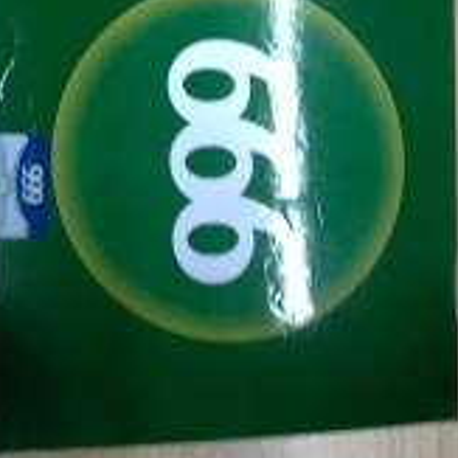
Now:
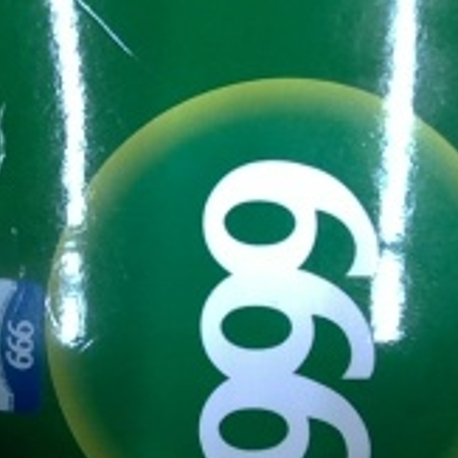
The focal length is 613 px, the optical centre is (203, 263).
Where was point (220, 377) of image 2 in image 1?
moved
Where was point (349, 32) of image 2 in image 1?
moved
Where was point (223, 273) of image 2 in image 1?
moved
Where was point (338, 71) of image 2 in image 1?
moved
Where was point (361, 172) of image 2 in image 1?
moved
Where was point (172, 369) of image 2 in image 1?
moved
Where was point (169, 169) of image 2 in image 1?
moved
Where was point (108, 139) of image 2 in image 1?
moved
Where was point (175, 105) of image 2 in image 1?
moved
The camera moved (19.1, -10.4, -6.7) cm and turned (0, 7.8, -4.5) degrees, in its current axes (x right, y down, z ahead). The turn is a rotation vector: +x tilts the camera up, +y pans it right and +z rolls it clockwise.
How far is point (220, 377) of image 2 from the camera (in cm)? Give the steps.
Match in image 1: it moved, so can't triangulate
Depth by eye ≈ 7.4 cm
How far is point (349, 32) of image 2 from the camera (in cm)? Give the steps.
Match in image 1: it moved, so can't triangulate
Depth by eye ≈ 7.0 cm
